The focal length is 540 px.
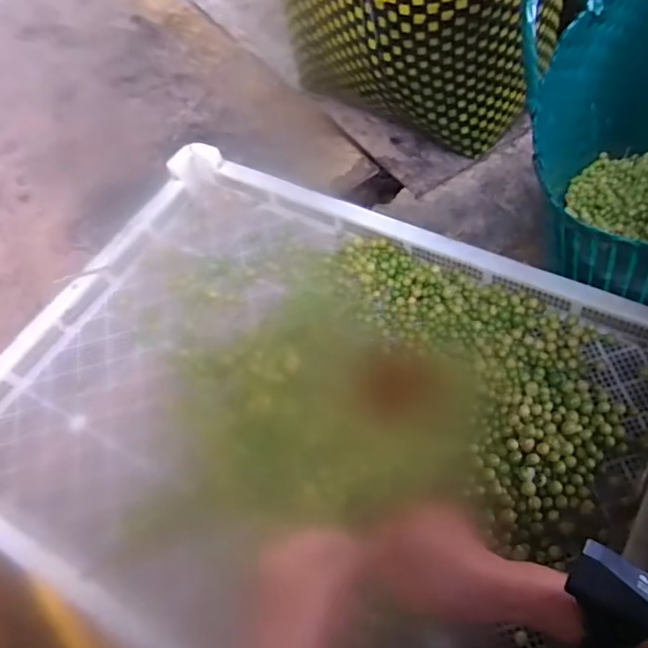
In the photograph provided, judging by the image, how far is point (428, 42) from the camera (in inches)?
36.08

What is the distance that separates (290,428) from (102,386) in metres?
0.285

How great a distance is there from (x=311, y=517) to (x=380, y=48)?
0.781m

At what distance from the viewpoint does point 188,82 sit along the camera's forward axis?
1427mm

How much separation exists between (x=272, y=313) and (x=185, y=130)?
0.732 m

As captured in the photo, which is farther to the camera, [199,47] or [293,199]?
[199,47]

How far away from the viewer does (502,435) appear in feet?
1.791

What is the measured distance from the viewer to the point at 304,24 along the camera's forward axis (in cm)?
108.1

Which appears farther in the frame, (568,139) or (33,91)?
(33,91)

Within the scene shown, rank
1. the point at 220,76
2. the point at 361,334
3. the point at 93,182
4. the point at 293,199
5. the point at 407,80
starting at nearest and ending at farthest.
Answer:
the point at 361,334, the point at 293,199, the point at 407,80, the point at 93,182, the point at 220,76

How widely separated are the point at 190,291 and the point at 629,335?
566 millimetres

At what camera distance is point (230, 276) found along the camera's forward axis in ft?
2.538

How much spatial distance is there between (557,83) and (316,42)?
1.674 ft

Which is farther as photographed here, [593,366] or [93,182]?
[93,182]

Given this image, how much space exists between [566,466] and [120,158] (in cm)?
115.8

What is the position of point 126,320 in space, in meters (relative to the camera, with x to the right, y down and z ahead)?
(-0.267, -0.001, 0.785)

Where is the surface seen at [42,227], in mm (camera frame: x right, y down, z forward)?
(-609, -204, 1297)

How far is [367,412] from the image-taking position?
1.968 ft

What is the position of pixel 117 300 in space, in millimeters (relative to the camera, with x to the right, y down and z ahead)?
(-284, -29, 805)

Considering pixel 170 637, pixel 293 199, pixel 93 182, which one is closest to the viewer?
pixel 170 637

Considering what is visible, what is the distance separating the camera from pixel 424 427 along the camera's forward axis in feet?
1.886

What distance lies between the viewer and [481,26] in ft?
2.909

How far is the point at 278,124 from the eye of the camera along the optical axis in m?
1.298
